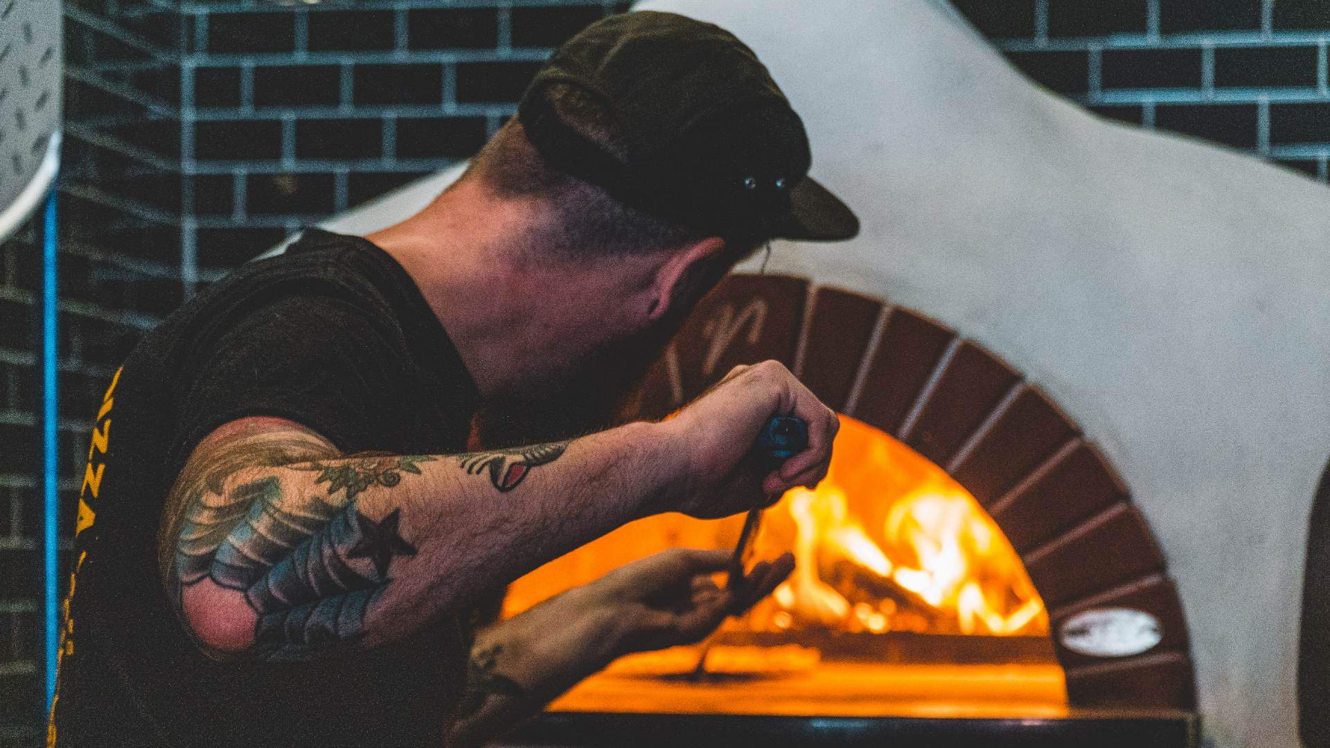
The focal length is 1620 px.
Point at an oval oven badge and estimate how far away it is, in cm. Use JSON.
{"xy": [1111, 632], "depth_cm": 218.7}
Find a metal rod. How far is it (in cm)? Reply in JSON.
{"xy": [50, 440], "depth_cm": 188.2}
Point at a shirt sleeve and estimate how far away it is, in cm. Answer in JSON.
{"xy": [293, 373], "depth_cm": 124.8}
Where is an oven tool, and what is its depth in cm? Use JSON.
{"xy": [769, 450], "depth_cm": 137.2}
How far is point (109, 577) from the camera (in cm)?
139.2
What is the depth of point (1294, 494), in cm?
220.0
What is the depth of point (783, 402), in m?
1.36
